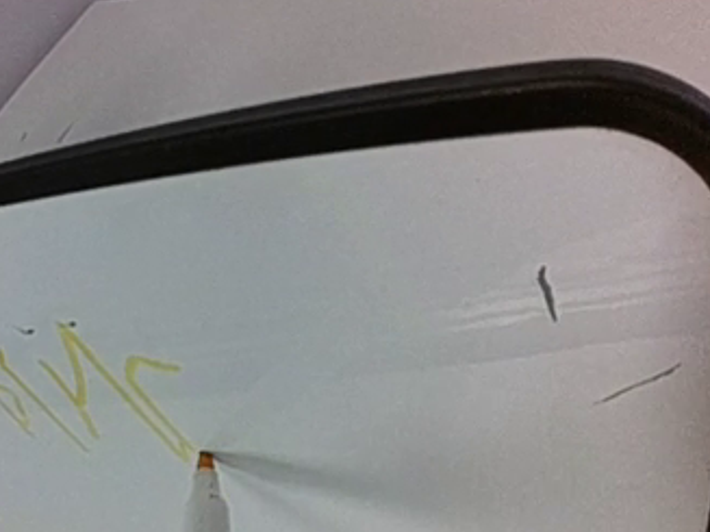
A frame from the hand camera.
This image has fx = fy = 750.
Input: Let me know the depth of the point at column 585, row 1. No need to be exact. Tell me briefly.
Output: Around 426 millimeters.
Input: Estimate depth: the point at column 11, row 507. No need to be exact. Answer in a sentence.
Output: It's 203 millimeters away.
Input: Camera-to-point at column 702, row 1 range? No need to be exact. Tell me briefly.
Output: Roughly 388 millimeters from the viewpoint.
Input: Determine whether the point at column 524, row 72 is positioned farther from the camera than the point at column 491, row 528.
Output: nope
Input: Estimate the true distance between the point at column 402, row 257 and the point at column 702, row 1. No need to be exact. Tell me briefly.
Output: Best guess: 390 millimeters.
